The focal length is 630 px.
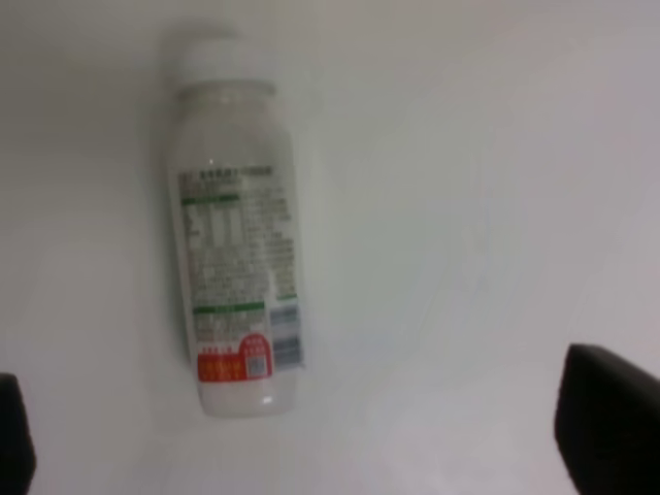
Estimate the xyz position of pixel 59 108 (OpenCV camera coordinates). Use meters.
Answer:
(-0.120, -0.066, 0.277)

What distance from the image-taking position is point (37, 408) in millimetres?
283

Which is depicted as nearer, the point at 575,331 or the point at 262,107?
the point at 262,107

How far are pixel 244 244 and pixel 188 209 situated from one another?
2.5 centimetres

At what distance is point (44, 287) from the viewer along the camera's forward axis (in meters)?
0.28

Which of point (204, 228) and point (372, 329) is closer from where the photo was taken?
point (204, 228)

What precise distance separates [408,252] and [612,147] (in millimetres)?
113

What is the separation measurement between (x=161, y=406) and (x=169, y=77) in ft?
0.48

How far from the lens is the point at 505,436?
313 mm

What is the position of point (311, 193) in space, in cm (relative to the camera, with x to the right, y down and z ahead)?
(-1.1, -3.1, 29.4)

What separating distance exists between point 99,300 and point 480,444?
19.2 cm

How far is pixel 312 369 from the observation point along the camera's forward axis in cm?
29.8

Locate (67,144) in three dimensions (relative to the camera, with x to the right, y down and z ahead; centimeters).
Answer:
(-11.7, -5.1, 27.8)

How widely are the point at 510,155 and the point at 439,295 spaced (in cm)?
7.6

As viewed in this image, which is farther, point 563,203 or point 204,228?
point 563,203

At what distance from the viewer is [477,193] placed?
0.30 meters

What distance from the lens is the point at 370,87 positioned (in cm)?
29.5

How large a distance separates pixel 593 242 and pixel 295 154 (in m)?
0.15

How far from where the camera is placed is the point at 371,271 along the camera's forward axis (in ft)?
0.98

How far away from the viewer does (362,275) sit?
299 mm

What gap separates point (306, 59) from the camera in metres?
0.29
